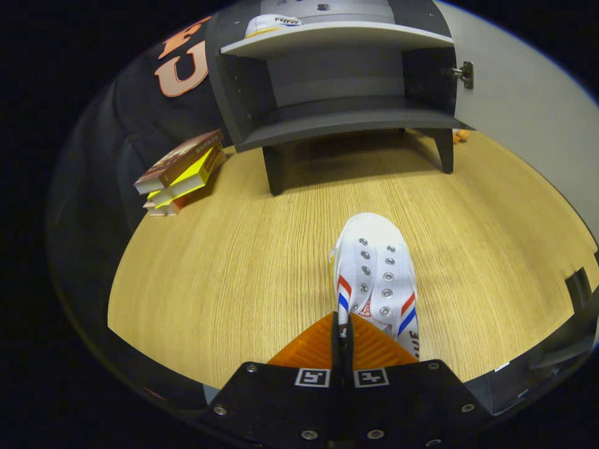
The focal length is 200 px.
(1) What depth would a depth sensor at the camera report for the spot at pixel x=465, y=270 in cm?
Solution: 17.5 centimeters
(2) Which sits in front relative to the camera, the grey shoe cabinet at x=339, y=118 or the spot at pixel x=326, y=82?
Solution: The grey shoe cabinet at x=339, y=118
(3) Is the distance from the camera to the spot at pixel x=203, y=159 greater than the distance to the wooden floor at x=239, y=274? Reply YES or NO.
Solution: YES
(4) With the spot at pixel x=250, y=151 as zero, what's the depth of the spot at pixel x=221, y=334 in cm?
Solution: -32.8 centimeters
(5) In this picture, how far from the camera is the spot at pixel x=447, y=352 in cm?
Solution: 12.3 centimeters
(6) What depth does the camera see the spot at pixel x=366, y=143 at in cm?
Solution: 42.0 centimeters
